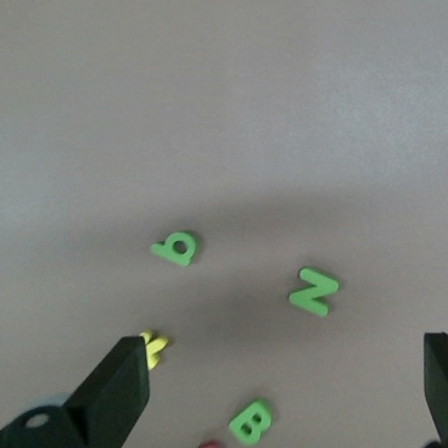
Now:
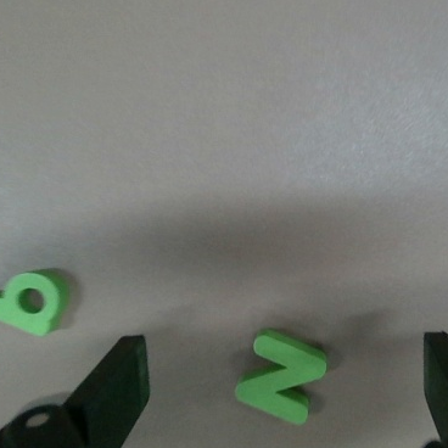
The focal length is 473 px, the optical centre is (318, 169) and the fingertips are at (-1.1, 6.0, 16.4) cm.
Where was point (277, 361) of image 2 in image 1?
[312, 282]
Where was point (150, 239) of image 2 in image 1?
[241, 216]
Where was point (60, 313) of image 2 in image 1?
[195, 254]
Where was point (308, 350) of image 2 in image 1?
[328, 279]
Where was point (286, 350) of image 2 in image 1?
[317, 276]
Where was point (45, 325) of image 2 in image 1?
[187, 260]
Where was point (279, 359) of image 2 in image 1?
[313, 281]
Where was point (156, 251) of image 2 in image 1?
[243, 220]
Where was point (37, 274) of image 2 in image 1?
[183, 233]
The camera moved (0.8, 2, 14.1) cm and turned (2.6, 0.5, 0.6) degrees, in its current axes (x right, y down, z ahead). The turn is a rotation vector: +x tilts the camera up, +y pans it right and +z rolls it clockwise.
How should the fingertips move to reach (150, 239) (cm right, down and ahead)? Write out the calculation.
Match in image 1: (241, 216)
Lens distortion: small
Without the rotation = (241, 216) rotated by (-2.6, -0.5, -0.6) degrees = (237, 239)
Shift in x = 237 − 150 = 87 px
Pixels from centre = 237 − 318 = -81 px
Depth = (focal length × move right − pixels from centre × move ahead) / shift = (473 × 0.8 − (-81) × 14.1) / 87 = (378.4 − (-1142.1)) / 87 = 1520.5 / 87 = 17.5 cm
Right of the camera = (x − centre x) × depth / focal length = (150 − 318) × 17.5 / 473 = -6.2 cm
Down from the camera = (y − centre y) × depth / focal length = (239 − 169) × 17.5 / 473 = 2.6 cm
From the fingertips = (right, down, depth) − fingertips = (-6.2, 2.6, 17.5) − (-1.1, 6.0, 16.4) = (-5.1, -3.4, 1.1) cm
Between the fingers? no
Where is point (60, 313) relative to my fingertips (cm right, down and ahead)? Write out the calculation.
Match in image 1: (195, 254)
Lens distortion: small
Without the rotation = (195, 254) rotated by (-2.6, -0.5, -0.6) degrees = (190, 278)
Shift in x = 190 − 60 = 130 px
Pixels from centre = 190 − 318 = -128 px
Depth = (focal length × move right − pixels from centre × move ahead) / shift = (473 × 0.8 − (-128) × 14.1) / 130 = (378.4 − (-1804.8)) / 130 = 2183.2 / 130 = 16.8 cm
Right of the camera ≈ -9.3 cm
Down from the camera ≈ 5.2 cm
From the fingertips = (right, down, depth) − fingertips = (-9.3, 5.2, 16.8) − (-1.1, 6.0, 16.4) = (-8.2, -0.8, 0.4) cm
Between the fingers? no
